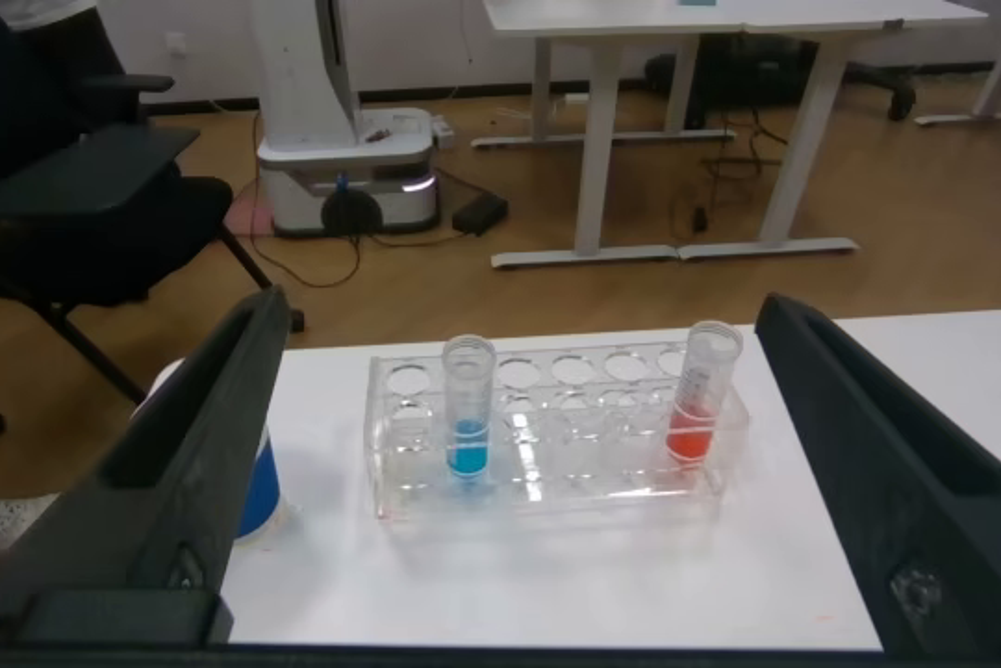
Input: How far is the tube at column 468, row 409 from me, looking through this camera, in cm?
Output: 35.3 cm
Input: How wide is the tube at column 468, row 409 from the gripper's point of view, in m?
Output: 0.029 m
